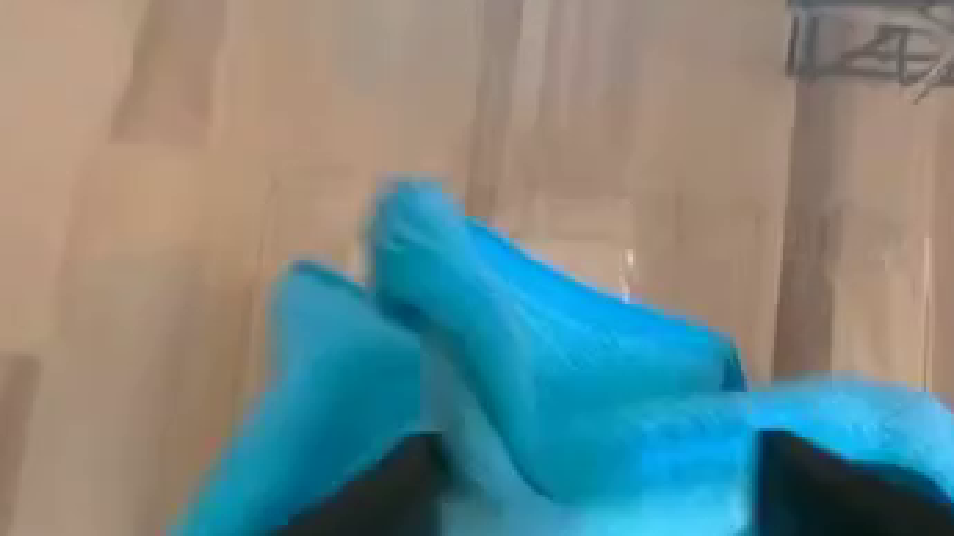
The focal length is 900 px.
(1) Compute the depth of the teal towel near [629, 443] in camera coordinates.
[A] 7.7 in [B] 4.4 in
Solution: B
